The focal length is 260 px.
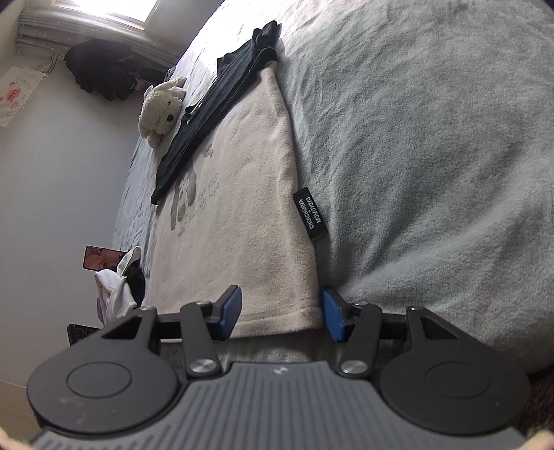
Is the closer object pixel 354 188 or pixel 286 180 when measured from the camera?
pixel 354 188

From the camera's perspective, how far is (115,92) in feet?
6.397

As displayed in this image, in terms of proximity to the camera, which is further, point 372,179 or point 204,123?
point 204,123

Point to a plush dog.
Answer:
[161, 110]

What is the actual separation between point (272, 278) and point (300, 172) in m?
0.080

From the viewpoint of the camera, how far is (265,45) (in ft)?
0.877

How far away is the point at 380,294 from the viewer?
0.119m

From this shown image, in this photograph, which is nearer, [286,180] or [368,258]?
[368,258]

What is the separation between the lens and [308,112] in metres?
0.193

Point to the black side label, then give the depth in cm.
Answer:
(310, 216), 16.5 cm

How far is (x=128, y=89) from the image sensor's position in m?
2.022

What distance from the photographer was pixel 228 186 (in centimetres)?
25.6

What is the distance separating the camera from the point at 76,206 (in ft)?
5.271

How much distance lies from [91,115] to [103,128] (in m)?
0.211

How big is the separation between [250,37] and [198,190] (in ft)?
1.007

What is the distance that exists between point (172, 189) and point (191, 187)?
0.102 metres

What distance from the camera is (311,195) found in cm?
17.3

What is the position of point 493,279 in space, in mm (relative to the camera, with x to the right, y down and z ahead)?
(88, 20, 77)

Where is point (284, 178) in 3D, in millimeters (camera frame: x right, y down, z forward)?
(4, -37, 184)
